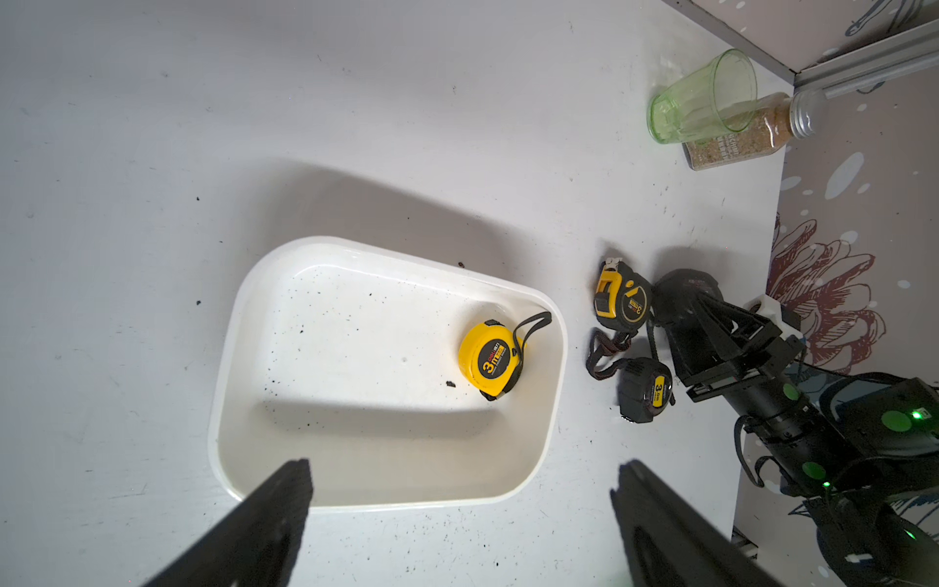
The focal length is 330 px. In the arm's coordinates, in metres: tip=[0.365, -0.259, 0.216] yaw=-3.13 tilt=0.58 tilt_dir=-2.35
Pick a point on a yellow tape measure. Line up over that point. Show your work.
Yellow tape measure: at (490, 358)
Spot straight below the gripper: (363, 334)
Gap right in the picture ≈ 0.106 m
Gap up in the picture ≈ -0.024 m
Picture right, in the arm's axes = (cos(yaw), sin(yaw)) = (cos(-3.13), sin(-3.13)) = (-1.000, -0.012)
Picture up, in the arm's axes = (-sin(yaw), cos(yaw)) = (0.012, -1.000)
Move = gap right · picture right + gap up · picture up = 0.106 · (-1.000, -0.012) + (-0.024) · (0.012, -1.000) = (-0.106, 0.023) m
Target = tip + move = (0.365, -0.259) + (-0.106, 0.023) = (0.259, -0.236) m
Distance to move = √((-0.106)² + 0.023²) = 0.108 m
Lined up to begin with (within 0.02 m)? 0.108 ≥ 0.02, so no
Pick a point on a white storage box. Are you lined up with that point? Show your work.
White storage box: at (229, 356)
Spot straight below the gripper: (363, 334)
Gap right in the picture ≈ -0.082 m
Gap up in the picture ≈ 0.007 m, ignoring height (the point only appears below the landing spot because of the viewpoint)
Picture right, in the arm's axes = (cos(yaw), sin(yaw)) = (cos(-3.13), sin(-3.13)) = (-1.000, -0.012)
Picture up, in the arm's axes = (-sin(yaw), cos(yaw)) = (0.012, -1.000)
Move = gap right · picture right + gap up · picture up = -0.082 · (-1.000, -0.012) + 0.007 · (0.012, -1.000) = (0.082, -0.006) m
Target = tip + move = (0.365, -0.259) + (0.082, -0.006) = (0.447, -0.265) m
Distance to move = √(0.082² + (-0.006)²) = 0.082 m
Lined up (within 0.02 m)? 0.082 ≥ 0.02, so no
